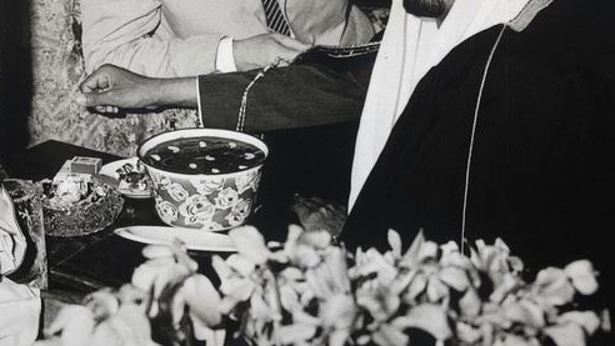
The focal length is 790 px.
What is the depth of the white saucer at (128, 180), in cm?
122.1
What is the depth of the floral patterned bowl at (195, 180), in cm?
107.2
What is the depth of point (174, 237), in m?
1.08
